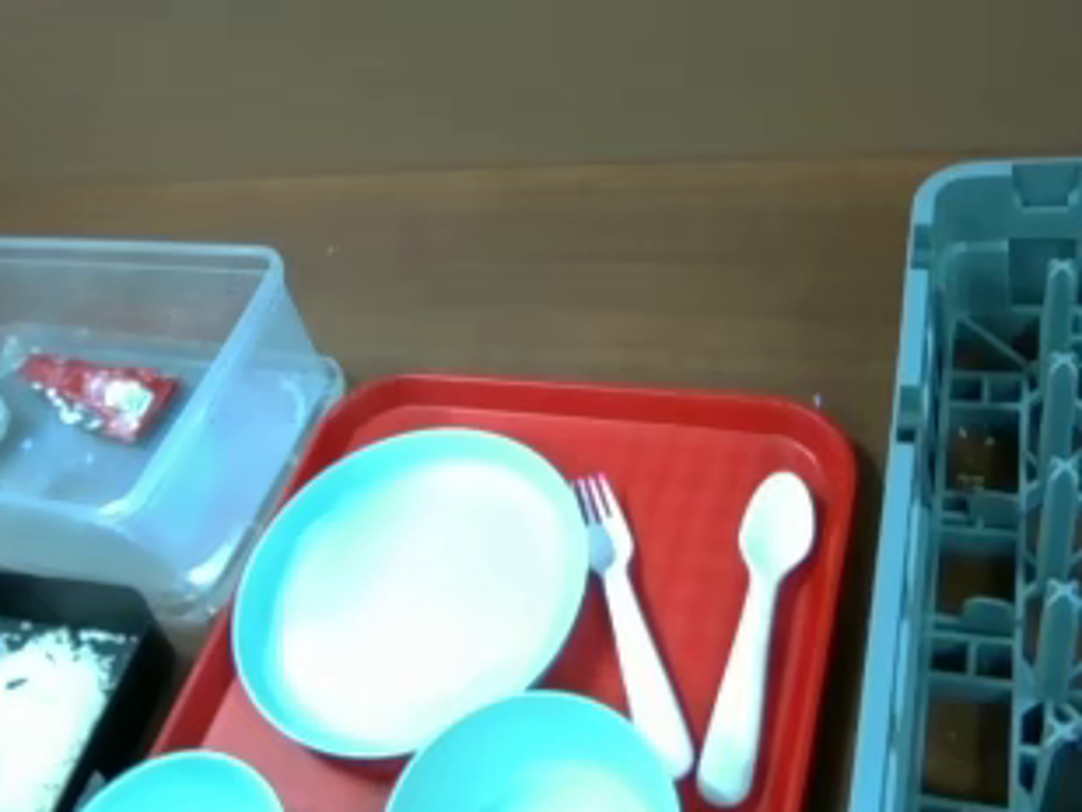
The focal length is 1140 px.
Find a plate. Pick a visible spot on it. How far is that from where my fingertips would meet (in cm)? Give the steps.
Where the fingertips would meet: at (493, 795), depth ≈ 9.5 cm
Plate: at (411, 593), depth ≈ 57.6 cm
Forward = object depth - fingertip depth = 57.6 - 9.5 = 48.1 cm
Right of the fingertips ≈ -4.3 cm
Down from the fingertips ≈ 7.4 cm
Straight-line distance = sqrt(forward^2 + right^2 + down^2) = sqrt(48.1^2 + (-4.3)^2 + 7.4^2) = 48.9 cm
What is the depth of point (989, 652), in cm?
46.1
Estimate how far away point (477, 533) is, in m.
0.59
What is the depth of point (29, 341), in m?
0.79
